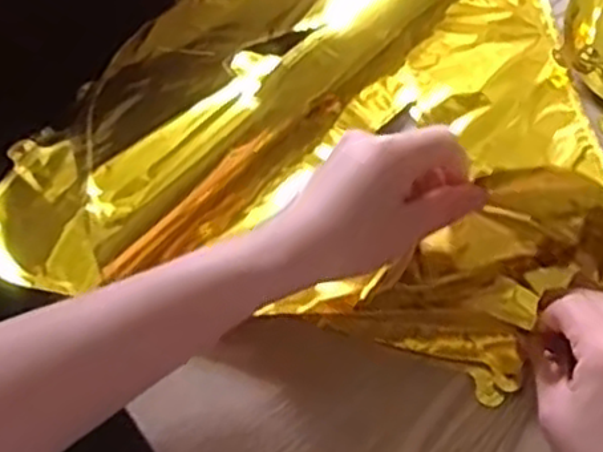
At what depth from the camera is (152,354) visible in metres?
0.430

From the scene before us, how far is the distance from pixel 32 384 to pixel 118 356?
0.035m

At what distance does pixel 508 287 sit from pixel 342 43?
194 mm

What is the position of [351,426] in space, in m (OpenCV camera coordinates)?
(0.027, 0.101, 0.464)

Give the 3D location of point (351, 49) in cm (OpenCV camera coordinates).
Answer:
(3.2, -11.5, 56.4)

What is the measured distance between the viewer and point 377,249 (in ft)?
1.448

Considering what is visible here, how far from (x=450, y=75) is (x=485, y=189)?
141 millimetres

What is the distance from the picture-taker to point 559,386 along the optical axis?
0.422m

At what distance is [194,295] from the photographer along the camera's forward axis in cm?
42.0

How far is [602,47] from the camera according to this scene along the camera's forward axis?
558mm

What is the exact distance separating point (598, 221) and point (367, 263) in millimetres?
139

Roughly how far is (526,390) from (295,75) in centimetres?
23.6

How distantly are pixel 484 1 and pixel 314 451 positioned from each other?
33.2 centimetres

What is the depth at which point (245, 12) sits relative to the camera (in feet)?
2.140

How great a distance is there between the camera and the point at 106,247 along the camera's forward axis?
0.515m

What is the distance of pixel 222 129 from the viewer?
0.541 meters

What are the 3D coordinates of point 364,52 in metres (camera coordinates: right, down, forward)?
(0.041, -0.115, 0.570)

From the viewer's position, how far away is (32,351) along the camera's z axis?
414mm
